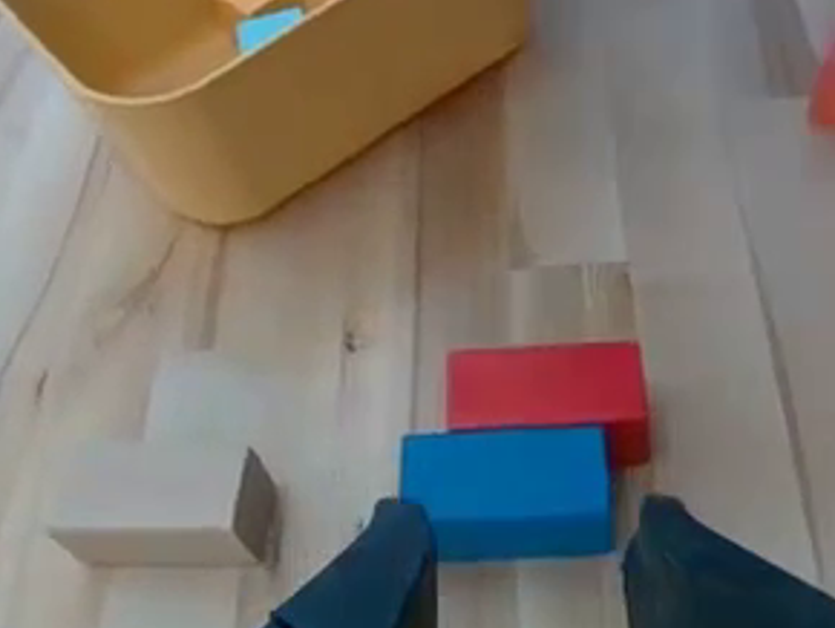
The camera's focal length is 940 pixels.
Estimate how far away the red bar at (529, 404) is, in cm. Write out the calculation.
Real span ≈ 6.0 cm
Opposite edges: (447, 404), (649, 404)
Span in the image = 649 - 447 = 202 px
Distance = focal length × real span / span in the image = 940 × 6.0 / 202 = 27.9 cm
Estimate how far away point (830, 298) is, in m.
0.32
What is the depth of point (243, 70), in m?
0.31
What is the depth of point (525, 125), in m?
0.39
